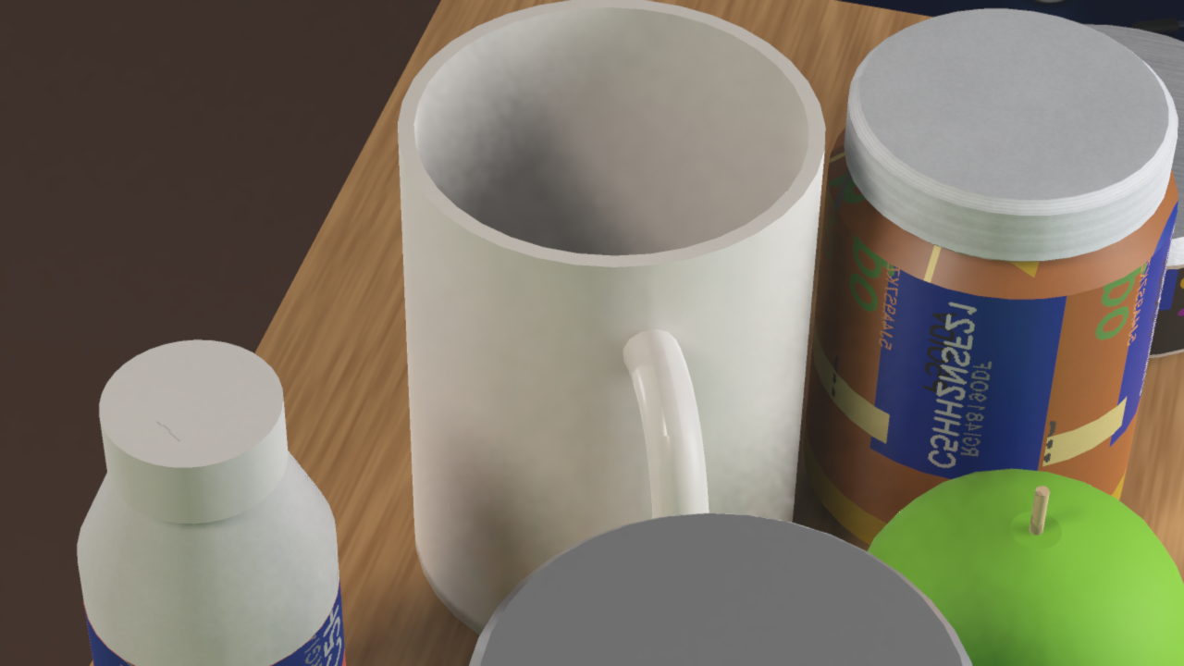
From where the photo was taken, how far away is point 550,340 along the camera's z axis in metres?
0.515

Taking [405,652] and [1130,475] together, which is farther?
[1130,475]

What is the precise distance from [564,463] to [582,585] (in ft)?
0.345

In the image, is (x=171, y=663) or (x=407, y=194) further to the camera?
(x=407, y=194)

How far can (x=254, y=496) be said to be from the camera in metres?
0.473

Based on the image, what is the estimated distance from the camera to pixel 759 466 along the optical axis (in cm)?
55.3

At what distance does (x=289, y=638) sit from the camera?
488 mm

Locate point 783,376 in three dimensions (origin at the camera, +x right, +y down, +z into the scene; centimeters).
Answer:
(3.6, 0.8, 54.3)

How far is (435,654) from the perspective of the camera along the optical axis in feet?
1.887

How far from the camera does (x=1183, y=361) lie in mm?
641

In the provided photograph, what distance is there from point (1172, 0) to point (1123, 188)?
87.77 inches

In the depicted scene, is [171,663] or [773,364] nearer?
[171,663]

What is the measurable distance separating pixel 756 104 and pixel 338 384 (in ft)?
0.422

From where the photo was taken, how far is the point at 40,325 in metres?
2.373

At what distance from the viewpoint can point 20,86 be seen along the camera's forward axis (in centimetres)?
260.4

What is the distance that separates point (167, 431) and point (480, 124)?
4.70 inches

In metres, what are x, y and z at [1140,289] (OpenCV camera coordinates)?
(0.104, -0.008, 0.546)

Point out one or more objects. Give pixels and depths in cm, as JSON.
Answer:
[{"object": "bottle", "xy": [206, 522], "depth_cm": 47.1}]
